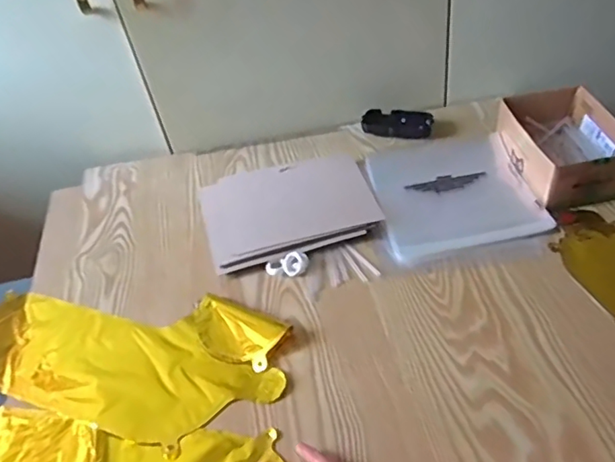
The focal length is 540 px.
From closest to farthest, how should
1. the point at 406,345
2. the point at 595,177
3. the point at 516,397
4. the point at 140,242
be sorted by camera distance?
the point at 516,397
the point at 406,345
the point at 595,177
the point at 140,242

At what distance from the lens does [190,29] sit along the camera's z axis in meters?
0.799

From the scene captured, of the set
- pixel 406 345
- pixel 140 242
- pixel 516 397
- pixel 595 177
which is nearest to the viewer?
pixel 516 397

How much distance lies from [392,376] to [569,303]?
22.3 cm

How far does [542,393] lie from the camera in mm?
497

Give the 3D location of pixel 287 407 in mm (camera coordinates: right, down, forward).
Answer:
(-19, 175, 523)

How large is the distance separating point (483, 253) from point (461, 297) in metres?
0.084

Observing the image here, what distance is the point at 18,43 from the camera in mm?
813

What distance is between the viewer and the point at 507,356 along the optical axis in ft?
1.747

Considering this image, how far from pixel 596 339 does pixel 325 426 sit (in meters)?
0.299

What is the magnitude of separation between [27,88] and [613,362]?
87.7 centimetres

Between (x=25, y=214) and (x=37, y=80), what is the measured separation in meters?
0.240

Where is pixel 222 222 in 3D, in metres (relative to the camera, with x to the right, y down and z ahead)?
(-0.114, -0.010, 0.749)

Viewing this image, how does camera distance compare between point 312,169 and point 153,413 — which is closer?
point 153,413

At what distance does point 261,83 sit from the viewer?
2.849ft

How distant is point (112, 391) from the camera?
0.567m

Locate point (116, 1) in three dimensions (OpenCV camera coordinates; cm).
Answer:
(-24.5, -29.7, 75.6)

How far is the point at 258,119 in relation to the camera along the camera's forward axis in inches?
35.45

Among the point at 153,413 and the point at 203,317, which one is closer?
the point at 153,413

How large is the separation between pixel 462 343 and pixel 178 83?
1.854 feet

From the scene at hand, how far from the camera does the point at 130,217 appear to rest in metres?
0.788

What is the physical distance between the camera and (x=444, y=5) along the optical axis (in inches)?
32.85
